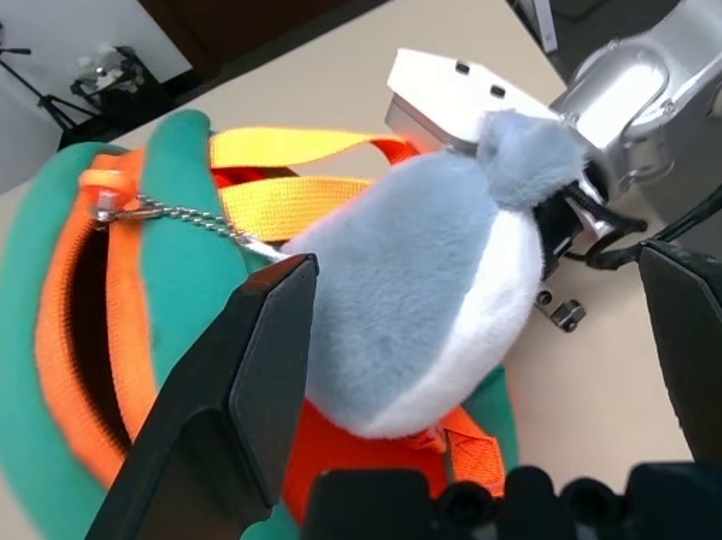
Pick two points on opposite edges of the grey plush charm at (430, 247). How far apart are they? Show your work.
Actual span ≈ 5.9 cm
Opposite edges: (381, 180), (507, 352)
Apparent span = √((507 − 381)² + (352 − 180)²) = 213 px
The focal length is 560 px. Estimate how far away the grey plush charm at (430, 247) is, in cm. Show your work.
Depth = focal length × actual span ÷ apparent span = 560 × 5.9 ÷ 213 = 15.5 cm
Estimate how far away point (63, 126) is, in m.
2.40
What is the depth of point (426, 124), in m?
0.20
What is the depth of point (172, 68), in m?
2.21
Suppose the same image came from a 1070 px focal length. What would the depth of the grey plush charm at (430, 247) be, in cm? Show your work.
Depth = focal length × actual span ÷ apparent span = 1070 × 5.9 ÷ 213 = 29.6 cm
